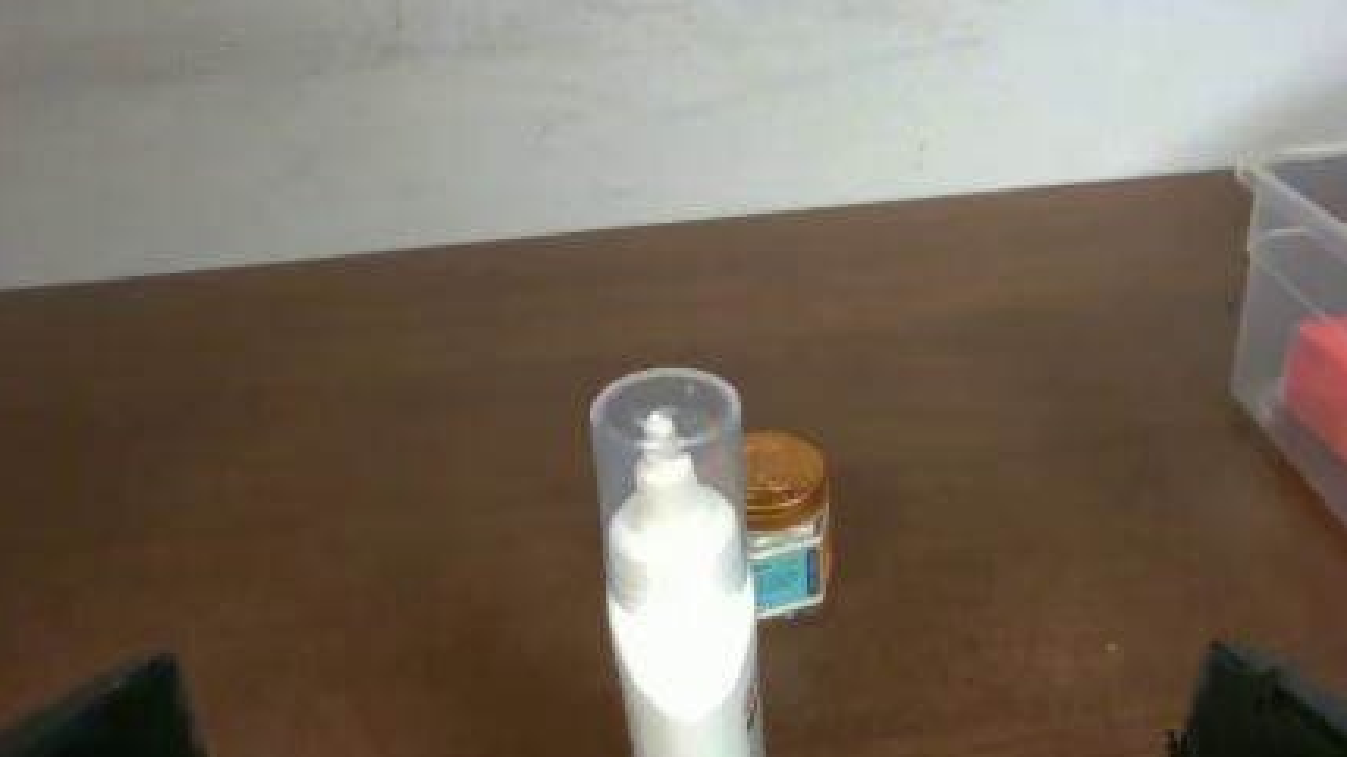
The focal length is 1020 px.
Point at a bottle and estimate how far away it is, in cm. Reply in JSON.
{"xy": [667, 413], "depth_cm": 19.1}
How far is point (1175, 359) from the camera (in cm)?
45.1
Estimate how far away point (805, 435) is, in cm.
42.6
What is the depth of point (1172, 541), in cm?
35.0
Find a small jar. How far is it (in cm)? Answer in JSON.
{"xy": [783, 463], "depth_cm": 31.7}
